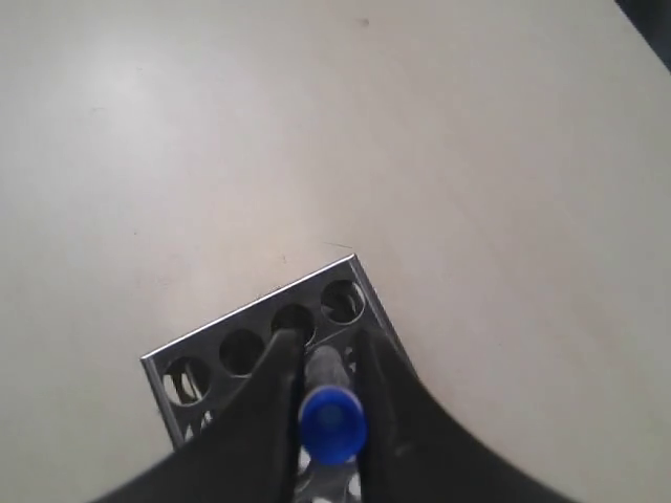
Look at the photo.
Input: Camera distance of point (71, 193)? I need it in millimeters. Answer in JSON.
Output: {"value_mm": 341}
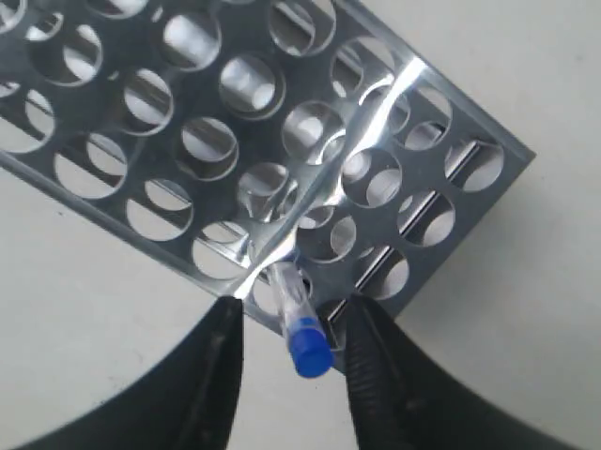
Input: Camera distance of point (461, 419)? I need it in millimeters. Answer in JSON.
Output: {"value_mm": 67}
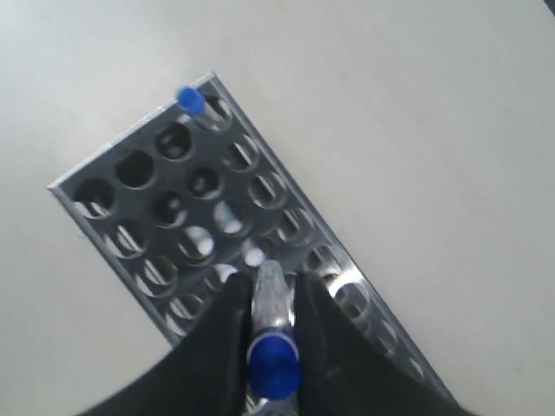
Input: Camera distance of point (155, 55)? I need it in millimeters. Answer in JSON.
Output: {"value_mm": 324}
